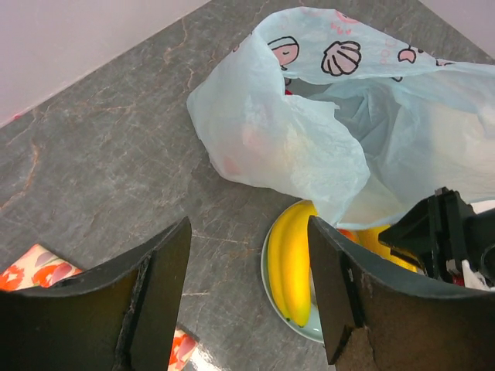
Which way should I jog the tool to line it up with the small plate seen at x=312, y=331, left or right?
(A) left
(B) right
B
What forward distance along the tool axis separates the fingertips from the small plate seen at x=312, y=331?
2.7 centimetres
